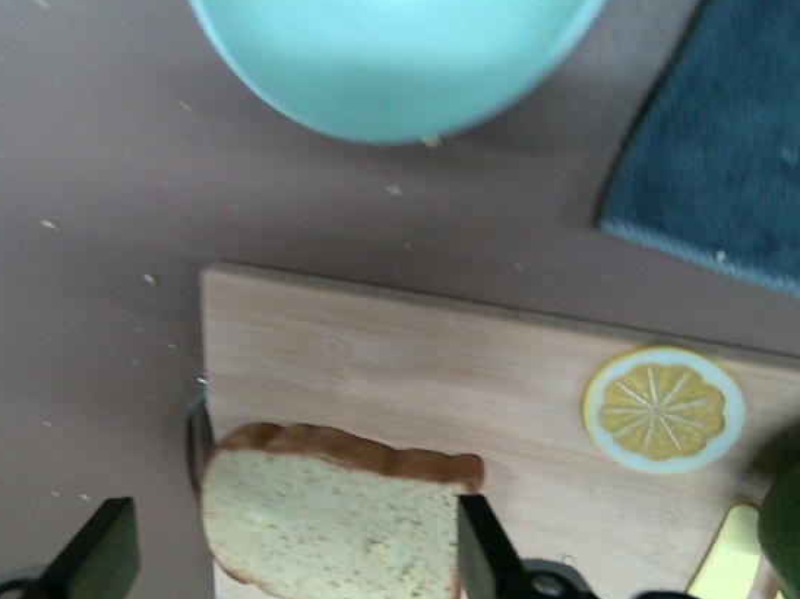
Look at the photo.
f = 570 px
In a straight line, is the cutting board at column 401, row 370 more than 20 cm from where the gripper's fingertips are? (yes/no) No
How should the cutting board at column 401, row 370 be displaced, using the camera's left/right, up/down and forward/back directions, so that it sits where the lemon slice at column 661, row 408 is? Report lengths in cm. Count right and down and forward as positive. (10.3, 1.2, -3.2)
